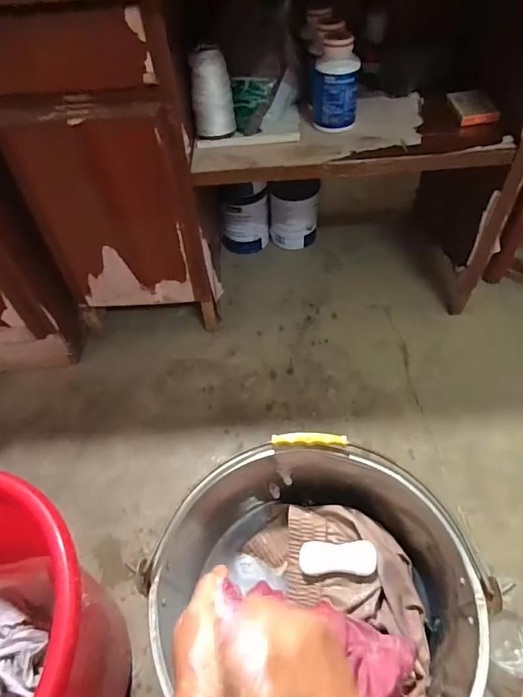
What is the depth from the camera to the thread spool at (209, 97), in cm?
75.8
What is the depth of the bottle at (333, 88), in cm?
75.7
